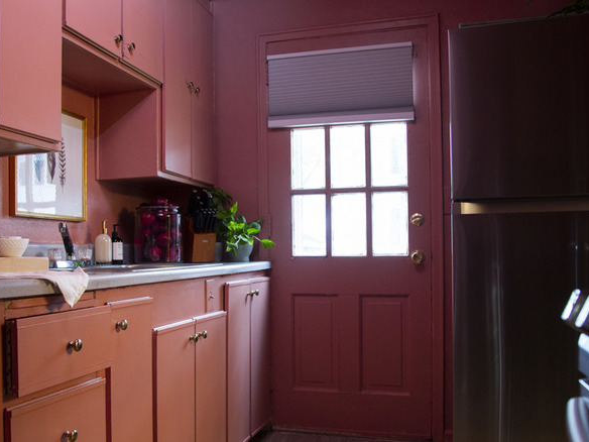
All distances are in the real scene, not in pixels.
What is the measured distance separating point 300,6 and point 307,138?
0.75m

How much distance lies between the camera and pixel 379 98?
2.83 meters

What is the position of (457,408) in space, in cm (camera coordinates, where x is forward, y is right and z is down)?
(165, 50, 57)

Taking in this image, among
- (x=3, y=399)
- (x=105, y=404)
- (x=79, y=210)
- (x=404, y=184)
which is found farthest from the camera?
(x=404, y=184)

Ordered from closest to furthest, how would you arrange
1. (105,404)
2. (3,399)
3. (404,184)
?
(3,399) → (105,404) → (404,184)

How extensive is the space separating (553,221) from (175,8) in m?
1.96

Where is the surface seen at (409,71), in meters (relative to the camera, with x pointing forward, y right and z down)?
(2.81, 0.61, -0.79)

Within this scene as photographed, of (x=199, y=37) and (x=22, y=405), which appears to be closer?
(x=22, y=405)

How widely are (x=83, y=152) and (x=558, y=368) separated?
6.56 ft

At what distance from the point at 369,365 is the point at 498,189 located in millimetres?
1517

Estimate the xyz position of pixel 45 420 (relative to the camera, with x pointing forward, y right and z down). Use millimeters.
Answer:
(1164, -561, 449)

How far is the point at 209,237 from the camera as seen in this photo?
2693 mm

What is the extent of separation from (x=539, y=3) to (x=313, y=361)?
218 cm

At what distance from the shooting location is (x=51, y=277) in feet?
3.95

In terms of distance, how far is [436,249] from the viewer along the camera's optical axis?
9.13 ft

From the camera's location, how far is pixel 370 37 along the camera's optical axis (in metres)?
2.89

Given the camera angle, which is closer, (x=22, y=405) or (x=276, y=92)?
(x=22, y=405)

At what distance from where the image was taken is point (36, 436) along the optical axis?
44.7 inches

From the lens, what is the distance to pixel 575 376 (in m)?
1.55

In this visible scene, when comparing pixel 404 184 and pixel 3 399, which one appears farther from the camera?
pixel 404 184

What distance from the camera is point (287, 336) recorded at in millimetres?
2906

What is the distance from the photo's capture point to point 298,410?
2.88 metres

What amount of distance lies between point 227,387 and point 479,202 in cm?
132
